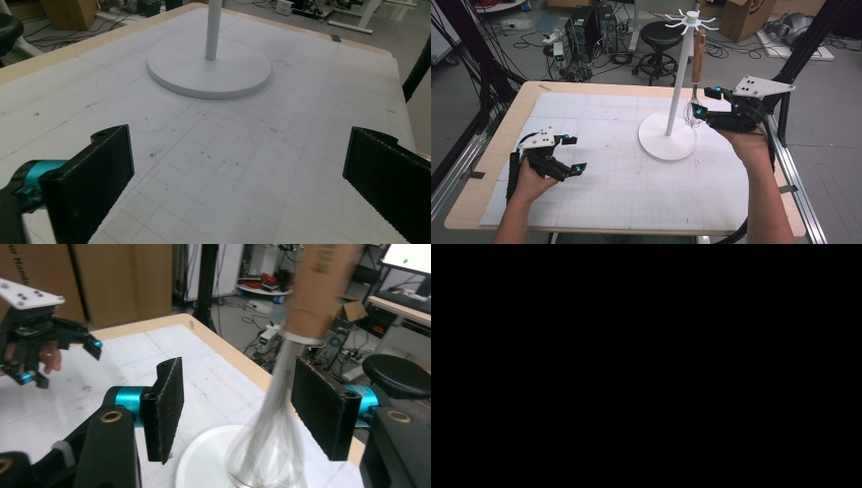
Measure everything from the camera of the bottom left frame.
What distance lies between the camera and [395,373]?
1014 millimetres

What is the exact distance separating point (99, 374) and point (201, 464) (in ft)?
1.056

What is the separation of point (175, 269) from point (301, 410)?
2299mm

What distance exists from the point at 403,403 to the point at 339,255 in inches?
78.30

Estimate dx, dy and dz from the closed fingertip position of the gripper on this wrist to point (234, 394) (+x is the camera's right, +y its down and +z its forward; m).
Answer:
(0.036, 0.054, 0.391)

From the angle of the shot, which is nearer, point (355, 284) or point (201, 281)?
point (201, 281)

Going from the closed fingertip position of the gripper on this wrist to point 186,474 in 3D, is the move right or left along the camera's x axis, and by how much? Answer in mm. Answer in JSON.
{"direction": "left", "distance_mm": 52}

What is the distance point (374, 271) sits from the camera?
2447mm

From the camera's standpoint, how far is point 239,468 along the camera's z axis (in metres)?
0.349

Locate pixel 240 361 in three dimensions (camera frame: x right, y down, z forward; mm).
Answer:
(74, -15, 638)

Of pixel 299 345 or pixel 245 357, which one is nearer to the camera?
pixel 299 345

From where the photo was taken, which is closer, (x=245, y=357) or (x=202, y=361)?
(x=202, y=361)

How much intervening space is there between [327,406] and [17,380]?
0.375 meters

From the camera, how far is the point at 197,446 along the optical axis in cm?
37.4

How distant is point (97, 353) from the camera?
1.279 feet

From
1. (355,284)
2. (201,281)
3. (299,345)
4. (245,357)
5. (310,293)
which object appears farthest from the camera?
(355,284)

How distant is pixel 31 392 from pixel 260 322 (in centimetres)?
220.7

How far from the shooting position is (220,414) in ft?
1.480

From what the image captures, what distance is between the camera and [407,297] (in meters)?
1.369

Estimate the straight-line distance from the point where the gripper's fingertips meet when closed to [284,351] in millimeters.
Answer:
103

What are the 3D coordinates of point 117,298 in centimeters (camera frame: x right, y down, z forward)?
(-79.3, -55.6, 179.1)

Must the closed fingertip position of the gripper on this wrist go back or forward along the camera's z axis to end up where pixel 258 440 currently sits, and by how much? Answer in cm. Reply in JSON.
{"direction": "forward", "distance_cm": 15.8}

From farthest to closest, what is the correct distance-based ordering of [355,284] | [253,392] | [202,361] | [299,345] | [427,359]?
[355,284] → [427,359] → [202,361] → [253,392] → [299,345]

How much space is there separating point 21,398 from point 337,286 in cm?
55.4

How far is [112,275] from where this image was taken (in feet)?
5.504

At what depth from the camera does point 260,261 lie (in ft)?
9.662

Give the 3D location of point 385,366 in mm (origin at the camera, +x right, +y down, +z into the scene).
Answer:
(827, 0, 1058)
